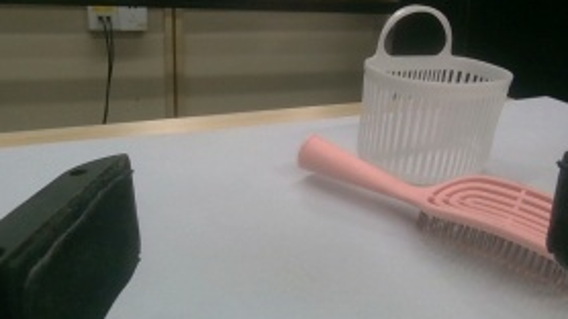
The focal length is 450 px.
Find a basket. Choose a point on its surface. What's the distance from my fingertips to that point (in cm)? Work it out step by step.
Where the fingertips would meet: at (336, 172), depth: about 11.4 cm
Basket: at (432, 97), depth: about 34.3 cm
Forward = object depth - fingertip depth = 34.3 - 11.4 = 22.9 cm
Right of the fingertips: about 9.3 cm
Down from the fingertips: about -4.3 cm
Total distance = sqrt(forward^2 + right^2 + down^2) = sqrt(22.9^2 + 9.3^2 + (-4.3)^2) = 25.1 cm
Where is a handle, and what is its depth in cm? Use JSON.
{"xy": [323, 158], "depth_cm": 35.7}
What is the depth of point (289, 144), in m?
0.442
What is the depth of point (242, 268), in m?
0.267
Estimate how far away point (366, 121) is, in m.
0.390
